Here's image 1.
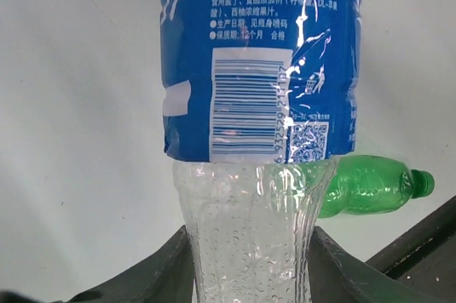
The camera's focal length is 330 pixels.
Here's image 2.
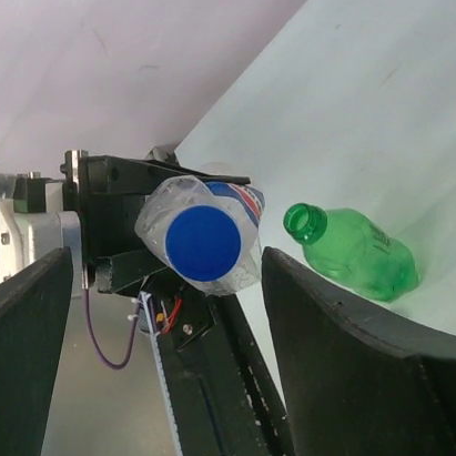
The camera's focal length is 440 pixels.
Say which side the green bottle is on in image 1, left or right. right
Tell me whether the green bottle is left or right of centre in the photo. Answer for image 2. right
